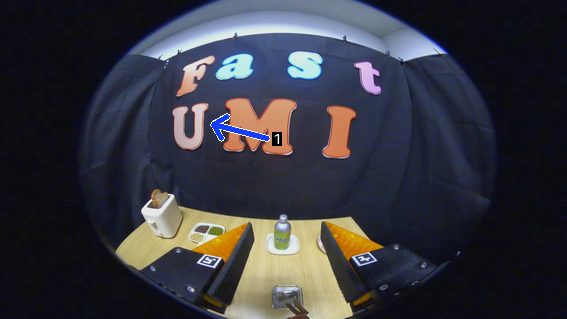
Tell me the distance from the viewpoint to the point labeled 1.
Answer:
approx. 68.0 centimeters
